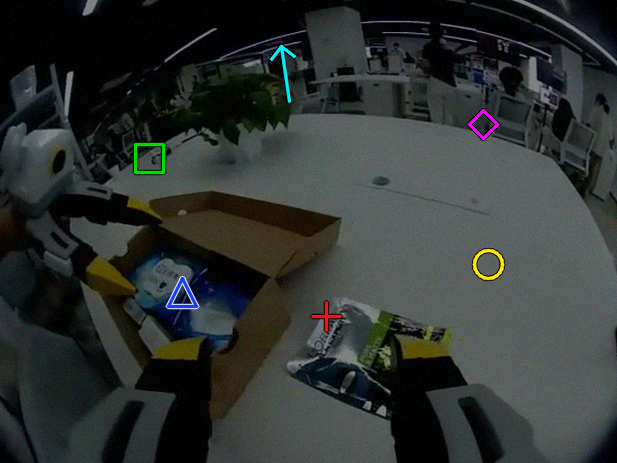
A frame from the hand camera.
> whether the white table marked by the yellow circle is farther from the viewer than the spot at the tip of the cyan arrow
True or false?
false
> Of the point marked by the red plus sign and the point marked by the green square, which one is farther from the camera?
the point marked by the green square
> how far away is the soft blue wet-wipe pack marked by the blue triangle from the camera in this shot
approx. 271 millimeters
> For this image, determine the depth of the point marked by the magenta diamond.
approx. 1929 millimeters
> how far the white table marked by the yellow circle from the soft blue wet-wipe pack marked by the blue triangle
approx. 447 millimeters
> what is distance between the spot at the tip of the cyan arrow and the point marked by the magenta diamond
approx. 5107 millimeters
